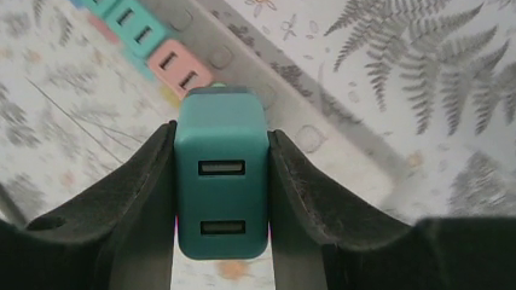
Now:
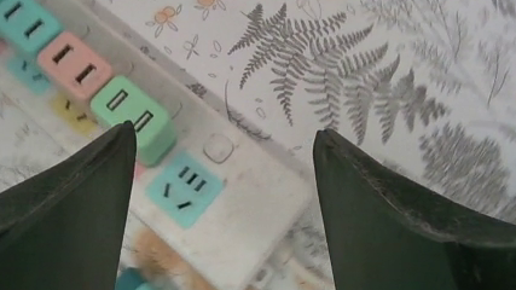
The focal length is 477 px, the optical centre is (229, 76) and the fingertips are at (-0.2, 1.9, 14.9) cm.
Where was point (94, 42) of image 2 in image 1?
[197, 32]
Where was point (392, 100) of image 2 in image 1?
[493, 90]
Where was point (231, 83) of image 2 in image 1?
[326, 66]
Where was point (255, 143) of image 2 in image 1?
[343, 135]
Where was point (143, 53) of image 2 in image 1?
[241, 41]
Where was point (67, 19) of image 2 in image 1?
[172, 11]
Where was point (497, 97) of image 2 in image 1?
out of view
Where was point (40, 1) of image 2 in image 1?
out of view
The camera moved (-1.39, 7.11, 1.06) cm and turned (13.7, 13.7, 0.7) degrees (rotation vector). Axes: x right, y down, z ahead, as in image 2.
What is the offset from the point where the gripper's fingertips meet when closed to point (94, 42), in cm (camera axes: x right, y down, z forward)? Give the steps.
In image 1: (197, 32)
Lens distortion: small
Without the rotation = (197, 32) rotated by (-13.7, -13.7, -0.7) degrees = (77, 149)
Disparity in y = 149 - 42 = 107 px
Pixels from centre = 149 - 76 = 73 px
Depth = (focal length · move down - pixels from centre · move ahead) / disparity = (477 · 7.11 - 73 · 1.06) / 107 = (3391.47 - 77.38) / 107 = 3314.09 / 107 = 31.0 cm
Right of the camera = (x - centre x) · depth / focal length = (94 - 229) · 31.0 / 477 = -8.8 cm
Down from the camera = (y - centre y) · depth / focal length = (42 - 76) · 31.0 / 477 = -2.2 cm
Offset = (right, down, depth) - fingertips = (-8.8, -2.2, 31.0) - (-0.2, 1.9, 14.9) = (-8.6, -4.1, 16.1) cm
Would the fingertips close on that exact spot? no
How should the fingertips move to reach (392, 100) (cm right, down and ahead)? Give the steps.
In image 1: (493, 90)
Lens distortion: small
Without the rotation = (493, 90) rotated by (-13.7, -13.7, -0.7) degrees = (366, 198)
Disparity in y = 198 - 100 = 98 px
Pixels from centre = 198 - 76 = 122 px
Depth = (focal length · move down - pixels from centre · move ahead) / disparity = (477 · 7.11 - 122 · 1.06) / 98 = (3391.47 - 129.32) / 98 = 3262.15 / 98 = 33.3 cm
Right of the camera = (x - centre x) · depth / focal length = (392 - 229) · 33.3 / 477 = 11.4 cm
Down from the camera = (y - centre y) · depth / focal length = (100 - 76) · 33.3 / 477 = 1.7 cm
Offset = (right, down, depth) - fingertips = (11.4, 1.7, 33.3) - (-0.2, 1.9, 14.9) = (11.6, -0.2, 18.4) cm
Would the fingertips close on that exact spot? no
